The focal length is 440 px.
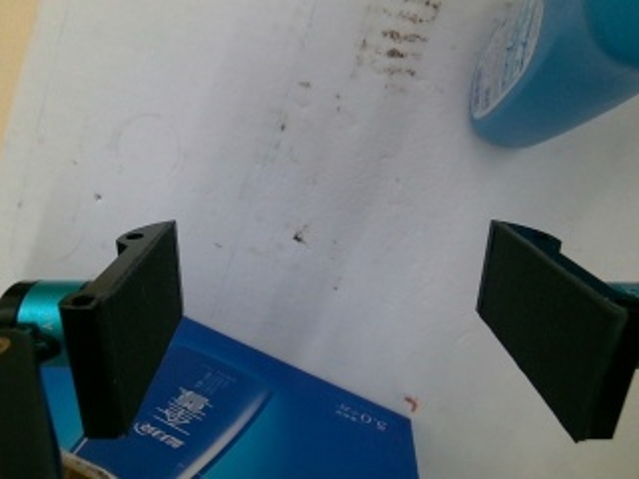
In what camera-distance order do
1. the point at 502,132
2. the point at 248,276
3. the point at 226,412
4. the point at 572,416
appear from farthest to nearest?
the point at 248,276 → the point at 502,132 → the point at 226,412 → the point at 572,416

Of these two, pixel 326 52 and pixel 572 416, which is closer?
pixel 572 416

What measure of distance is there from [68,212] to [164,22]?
0.157 metres

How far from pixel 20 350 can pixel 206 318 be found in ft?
0.842

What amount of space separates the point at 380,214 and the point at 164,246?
0.210m

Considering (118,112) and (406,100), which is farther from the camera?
(118,112)

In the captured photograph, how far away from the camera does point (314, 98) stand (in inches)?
11.44

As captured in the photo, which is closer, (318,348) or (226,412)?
(226,412)

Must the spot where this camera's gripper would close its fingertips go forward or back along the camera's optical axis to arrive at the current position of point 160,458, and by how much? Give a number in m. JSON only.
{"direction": "forward", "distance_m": 0.057}

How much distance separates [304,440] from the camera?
0.727 feet

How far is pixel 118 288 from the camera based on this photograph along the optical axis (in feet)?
0.239

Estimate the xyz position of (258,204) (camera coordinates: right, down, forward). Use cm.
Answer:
(-4.3, -2.4, 30.0)

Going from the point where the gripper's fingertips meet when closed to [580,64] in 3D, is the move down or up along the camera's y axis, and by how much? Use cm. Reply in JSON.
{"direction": "up", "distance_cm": 6.4}

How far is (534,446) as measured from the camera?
291mm

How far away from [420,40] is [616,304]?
0.827 ft

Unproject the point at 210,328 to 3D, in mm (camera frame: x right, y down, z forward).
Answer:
(-79, 65, 311)

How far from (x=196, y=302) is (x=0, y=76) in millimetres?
248

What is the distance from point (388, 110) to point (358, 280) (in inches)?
4.48

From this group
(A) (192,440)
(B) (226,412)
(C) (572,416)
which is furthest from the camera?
(B) (226,412)

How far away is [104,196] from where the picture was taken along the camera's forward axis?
0.314 meters

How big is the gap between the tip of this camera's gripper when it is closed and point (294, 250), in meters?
0.187

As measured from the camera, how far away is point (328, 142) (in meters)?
0.292

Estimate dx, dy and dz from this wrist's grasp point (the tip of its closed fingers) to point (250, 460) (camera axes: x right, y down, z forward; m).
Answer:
(-0.034, 0.091, 0.077)

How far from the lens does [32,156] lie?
32.0 cm

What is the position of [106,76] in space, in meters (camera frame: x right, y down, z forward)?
(-0.156, -0.119, 0.307)

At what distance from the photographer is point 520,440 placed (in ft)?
0.957

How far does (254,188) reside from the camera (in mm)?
300
